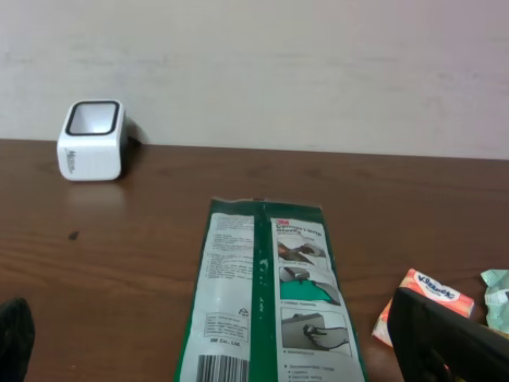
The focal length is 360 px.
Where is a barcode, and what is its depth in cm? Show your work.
Pixel: (222, 370)
Edges: (197, 373), (247, 376)
Apparent size = √((247 − 197)² + (376 − 373)²) = 50 px
Real size ≈ 3.5 cm
Depth = focal length × real size ÷ apparent size = 360 × 3.5 ÷ 50 = 25.2 cm
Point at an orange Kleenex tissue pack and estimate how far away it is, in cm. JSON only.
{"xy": [443, 293], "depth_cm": 29.1}
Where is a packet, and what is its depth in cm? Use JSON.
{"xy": [270, 339], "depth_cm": 26.8}
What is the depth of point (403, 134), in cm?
58.0
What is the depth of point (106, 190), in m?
0.500
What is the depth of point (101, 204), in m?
0.468
